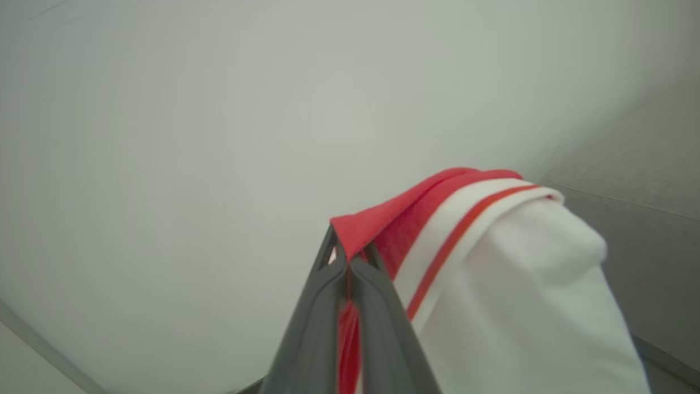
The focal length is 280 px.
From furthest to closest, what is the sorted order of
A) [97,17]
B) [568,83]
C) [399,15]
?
[568,83]
[399,15]
[97,17]

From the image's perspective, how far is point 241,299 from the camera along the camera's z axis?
2.055 ft

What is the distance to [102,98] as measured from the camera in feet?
1.53

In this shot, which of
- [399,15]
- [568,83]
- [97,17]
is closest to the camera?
[97,17]

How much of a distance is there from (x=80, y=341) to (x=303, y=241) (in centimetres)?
51.4

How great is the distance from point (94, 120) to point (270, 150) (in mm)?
308

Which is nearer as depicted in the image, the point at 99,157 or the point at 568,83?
the point at 99,157

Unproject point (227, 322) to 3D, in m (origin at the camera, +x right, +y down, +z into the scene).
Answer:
(-0.289, 0.296, 0.628)

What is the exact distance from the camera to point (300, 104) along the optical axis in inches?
22.45

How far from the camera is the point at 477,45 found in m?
0.65

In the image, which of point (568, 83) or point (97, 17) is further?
point (568, 83)

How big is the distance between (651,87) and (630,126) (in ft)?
2.27

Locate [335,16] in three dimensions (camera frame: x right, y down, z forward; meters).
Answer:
(-0.028, -0.357, 0.547)

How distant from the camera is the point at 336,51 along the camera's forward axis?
565 millimetres

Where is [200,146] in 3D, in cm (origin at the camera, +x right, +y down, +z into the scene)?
(-29.1, -9.9, 53.2)

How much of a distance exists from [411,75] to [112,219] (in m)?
0.69

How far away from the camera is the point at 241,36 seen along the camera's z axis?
1.673 ft

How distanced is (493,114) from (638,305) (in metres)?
0.51

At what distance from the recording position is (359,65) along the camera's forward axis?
58.5cm

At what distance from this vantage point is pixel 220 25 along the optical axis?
0.49 m

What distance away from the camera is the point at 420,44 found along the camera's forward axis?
24.12 inches

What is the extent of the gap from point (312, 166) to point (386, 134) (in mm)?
191

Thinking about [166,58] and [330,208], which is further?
[330,208]
